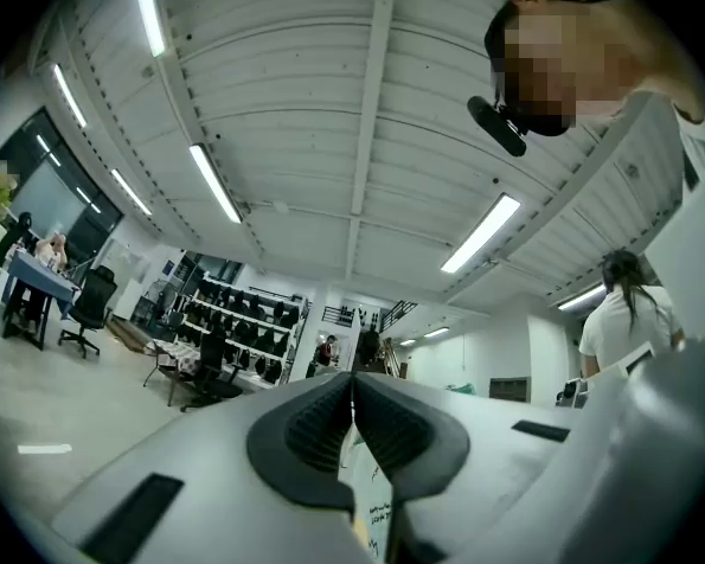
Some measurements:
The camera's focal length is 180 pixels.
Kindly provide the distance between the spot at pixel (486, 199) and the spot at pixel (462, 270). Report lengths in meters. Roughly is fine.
1.41
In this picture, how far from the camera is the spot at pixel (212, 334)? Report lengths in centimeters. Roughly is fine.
199
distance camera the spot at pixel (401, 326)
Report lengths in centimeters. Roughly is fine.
503
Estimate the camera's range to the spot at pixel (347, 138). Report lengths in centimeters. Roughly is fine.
140
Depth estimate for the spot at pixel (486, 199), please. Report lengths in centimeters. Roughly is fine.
157
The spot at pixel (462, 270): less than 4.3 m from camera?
yes
